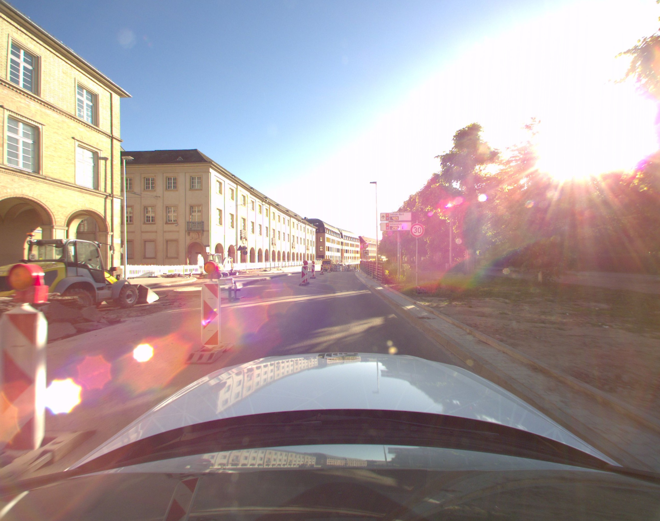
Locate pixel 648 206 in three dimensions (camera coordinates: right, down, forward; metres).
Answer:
(15.30, -2.51, 12.02)

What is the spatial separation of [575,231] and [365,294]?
931cm

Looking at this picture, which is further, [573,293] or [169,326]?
[573,293]

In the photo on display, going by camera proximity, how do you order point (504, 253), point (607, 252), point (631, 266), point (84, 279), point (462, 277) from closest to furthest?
point (84, 279) → point (504, 253) → point (462, 277) → point (631, 266) → point (607, 252)

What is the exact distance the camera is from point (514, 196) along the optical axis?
11.5 m

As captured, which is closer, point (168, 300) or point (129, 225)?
point (168, 300)

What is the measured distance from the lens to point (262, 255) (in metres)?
47.2

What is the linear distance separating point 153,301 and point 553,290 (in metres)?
16.5

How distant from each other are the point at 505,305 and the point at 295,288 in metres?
9.60

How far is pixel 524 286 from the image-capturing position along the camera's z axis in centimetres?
1132

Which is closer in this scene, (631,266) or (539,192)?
(539,192)

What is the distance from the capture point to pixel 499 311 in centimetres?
636

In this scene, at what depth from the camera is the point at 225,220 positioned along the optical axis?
3372 centimetres

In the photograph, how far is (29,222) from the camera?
50.2ft

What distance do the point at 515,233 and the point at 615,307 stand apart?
5691mm

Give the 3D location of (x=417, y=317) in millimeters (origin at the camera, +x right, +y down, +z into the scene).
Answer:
(2016, 1402, 5966)

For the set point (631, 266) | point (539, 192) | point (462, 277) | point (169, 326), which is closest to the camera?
point (169, 326)

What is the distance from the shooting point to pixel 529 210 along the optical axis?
37.7ft

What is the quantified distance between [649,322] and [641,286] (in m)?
9.90

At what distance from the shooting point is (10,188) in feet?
40.0

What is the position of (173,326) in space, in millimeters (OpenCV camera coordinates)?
(-3744, 1540, 5751)

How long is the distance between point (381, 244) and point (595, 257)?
3221cm

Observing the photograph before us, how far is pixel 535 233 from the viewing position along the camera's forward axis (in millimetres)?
11467
